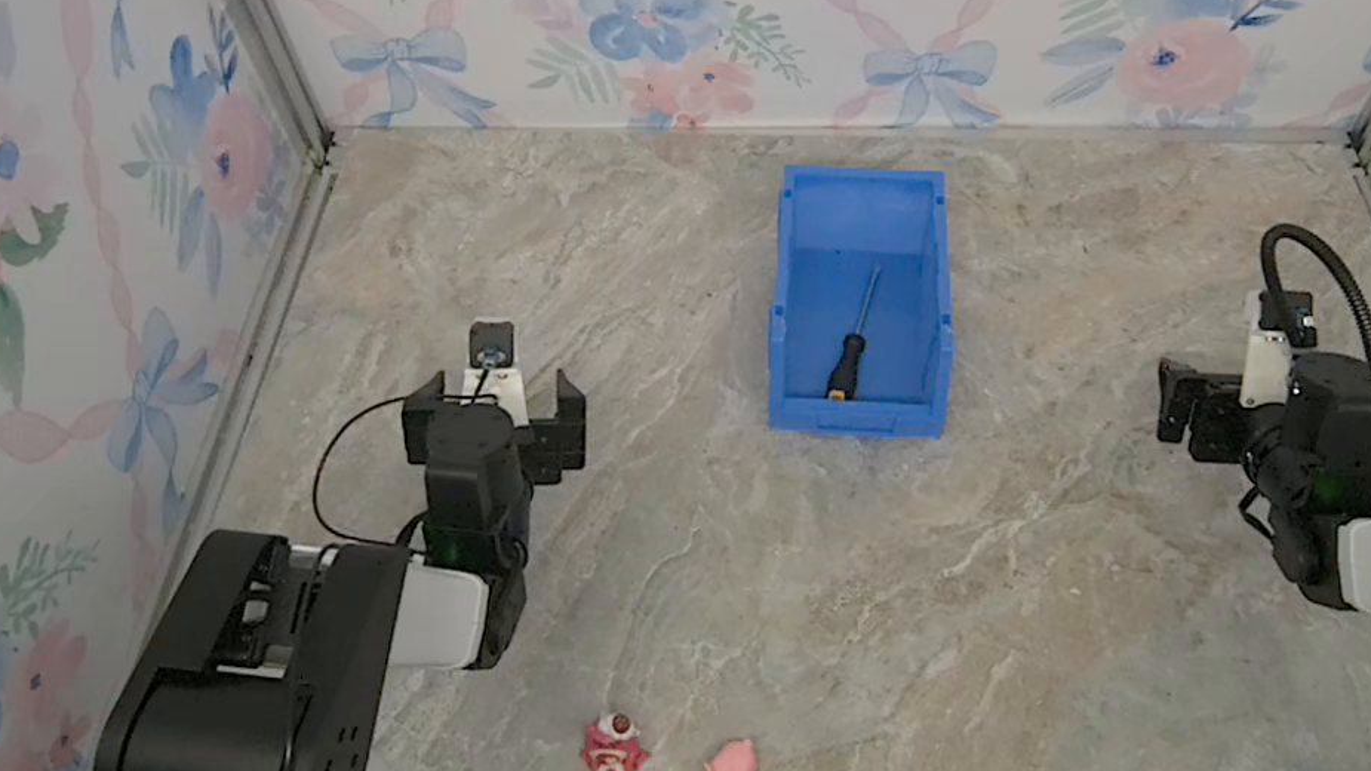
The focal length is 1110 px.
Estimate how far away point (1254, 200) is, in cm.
116.9
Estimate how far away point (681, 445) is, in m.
0.988
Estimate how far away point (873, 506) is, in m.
0.953
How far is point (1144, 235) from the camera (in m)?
1.140
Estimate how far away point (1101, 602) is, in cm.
90.0
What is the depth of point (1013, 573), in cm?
91.8
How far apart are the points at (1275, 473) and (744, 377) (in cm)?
45.5
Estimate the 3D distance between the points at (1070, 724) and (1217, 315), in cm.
43.1
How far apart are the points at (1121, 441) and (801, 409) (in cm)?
29.4
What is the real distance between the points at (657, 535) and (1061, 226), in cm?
52.4
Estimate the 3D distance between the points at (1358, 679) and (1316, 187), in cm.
52.9
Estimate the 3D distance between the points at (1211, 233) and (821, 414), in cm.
48.1
